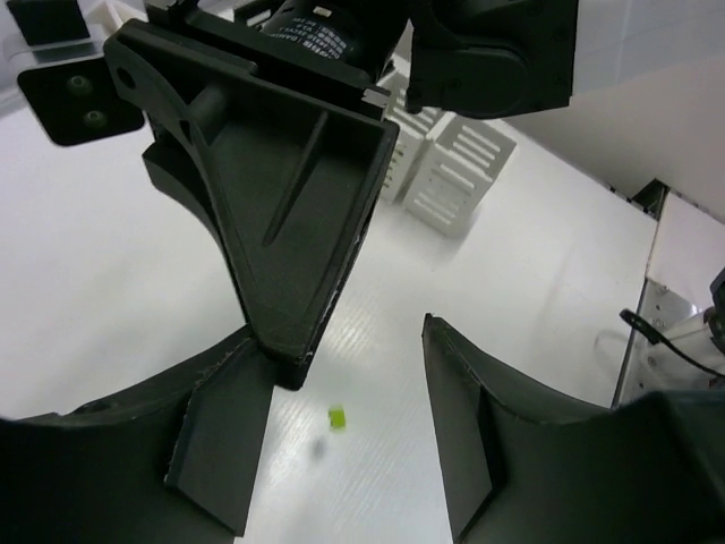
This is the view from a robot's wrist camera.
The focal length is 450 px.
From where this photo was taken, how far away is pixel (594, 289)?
roughly 54.6 centimetres
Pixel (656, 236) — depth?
roughly 62.4 centimetres
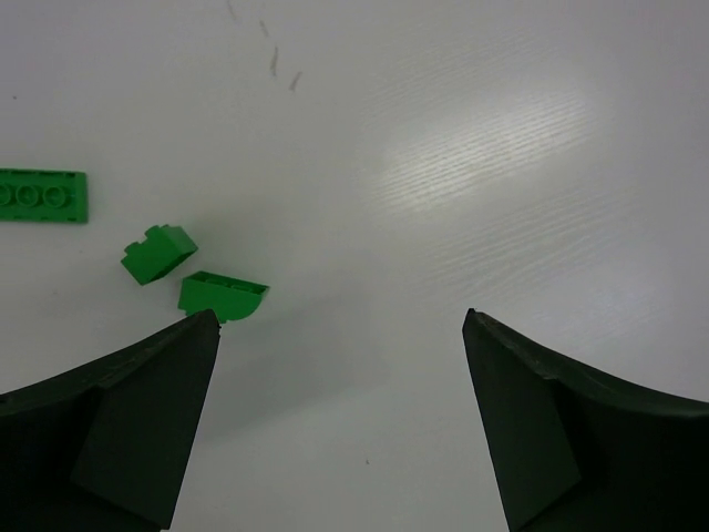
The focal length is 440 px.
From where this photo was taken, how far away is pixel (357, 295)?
roughly 29.0 centimetres
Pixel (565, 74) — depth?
roughly 27.8 centimetres
